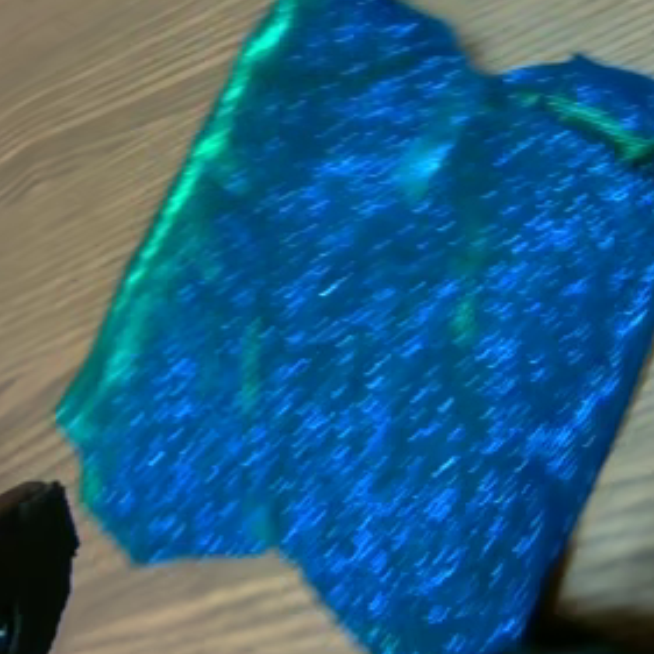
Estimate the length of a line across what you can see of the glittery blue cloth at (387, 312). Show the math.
Physical size ≈ 20.2 cm
Endpoints: (278, 549), (498, 74)
Apparent size = √((498 - 278)² + (549 - 74)²) = 523 px
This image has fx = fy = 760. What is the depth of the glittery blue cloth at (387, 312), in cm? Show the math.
Depth = focal length · physical size / apparent size = 760 · 20.2 / 523 = 29.4 cm
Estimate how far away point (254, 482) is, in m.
0.30
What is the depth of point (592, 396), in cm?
26.2
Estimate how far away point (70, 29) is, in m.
0.36
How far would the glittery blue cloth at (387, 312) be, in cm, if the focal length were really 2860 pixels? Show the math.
Depth = focal length · physical size / apparent size = 2860 · 20.2 / 523 = 110.5 cm
